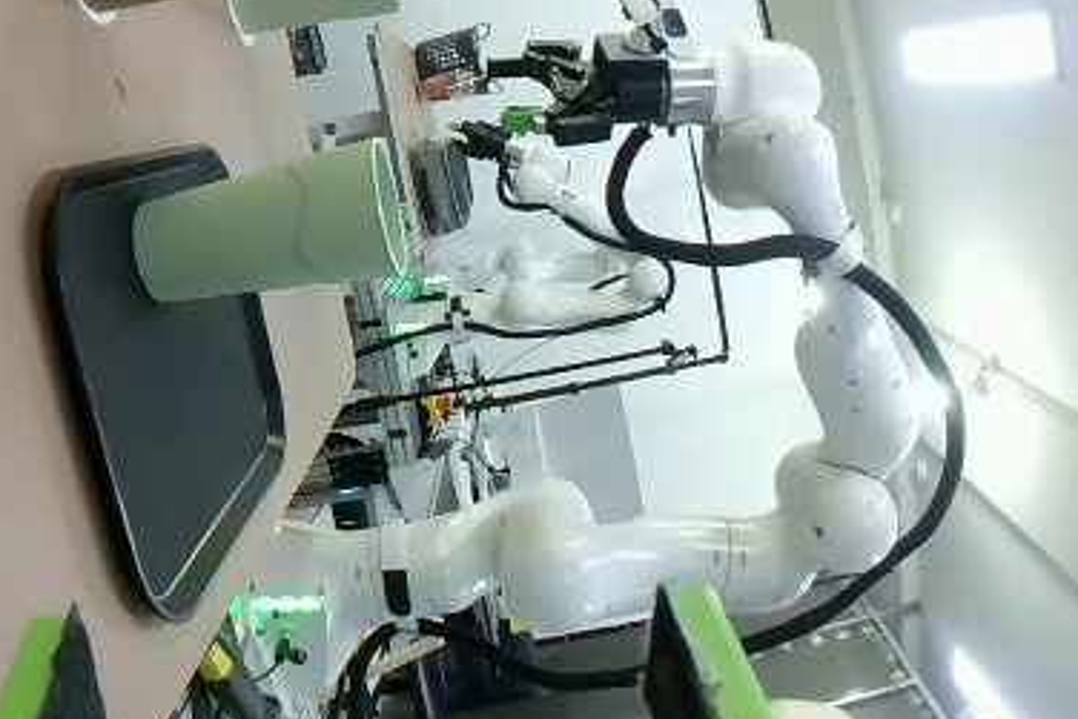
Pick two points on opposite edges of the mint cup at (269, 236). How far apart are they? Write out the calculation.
Actual size ~ 6.9 cm
Edges: (261, 173), (276, 287)
Size in the image = sqrt((276 - 261)**2 + (287 - 173)**2) = 115 px
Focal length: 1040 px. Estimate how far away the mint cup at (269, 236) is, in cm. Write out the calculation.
Distance = focal length * actual size / size in the image = 1040 * 6.9 / 115 = 62.4 cm
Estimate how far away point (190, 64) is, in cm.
81.2
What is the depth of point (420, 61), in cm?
321.5
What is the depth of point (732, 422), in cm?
391.5
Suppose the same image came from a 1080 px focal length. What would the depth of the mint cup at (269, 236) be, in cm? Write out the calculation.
Distance = focal length * actual size / size in the image = 1080 * 6.9 / 115 = 64.8 cm
